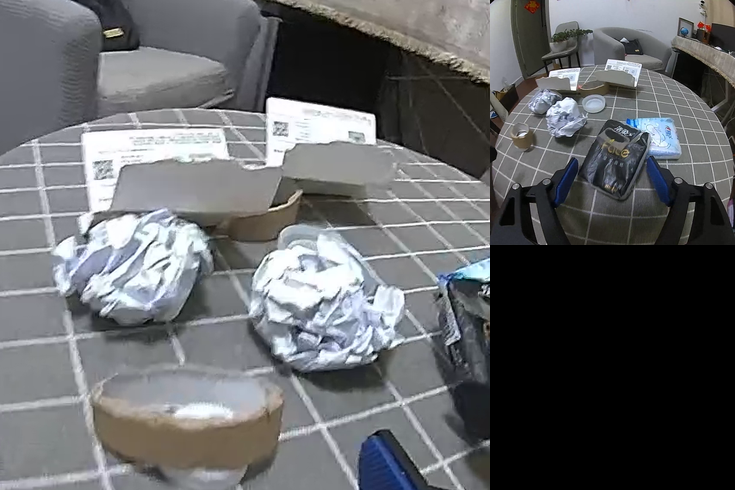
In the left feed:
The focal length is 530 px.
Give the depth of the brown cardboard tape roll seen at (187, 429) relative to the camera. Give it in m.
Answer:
I'd estimate 0.150 meters.
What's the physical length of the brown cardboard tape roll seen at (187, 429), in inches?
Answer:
About 2.3 inches.
